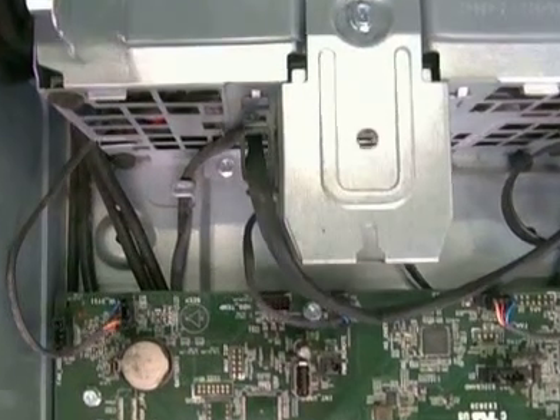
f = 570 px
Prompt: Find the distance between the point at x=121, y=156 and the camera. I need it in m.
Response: 0.25 metres

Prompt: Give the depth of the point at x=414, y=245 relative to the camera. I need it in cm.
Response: 16 centimetres

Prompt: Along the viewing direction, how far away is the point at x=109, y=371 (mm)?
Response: 234 millimetres

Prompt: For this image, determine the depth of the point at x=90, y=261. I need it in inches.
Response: 10 inches

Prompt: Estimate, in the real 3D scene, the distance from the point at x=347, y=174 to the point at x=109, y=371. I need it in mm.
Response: 139 millimetres

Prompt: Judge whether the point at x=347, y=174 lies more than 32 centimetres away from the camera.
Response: no

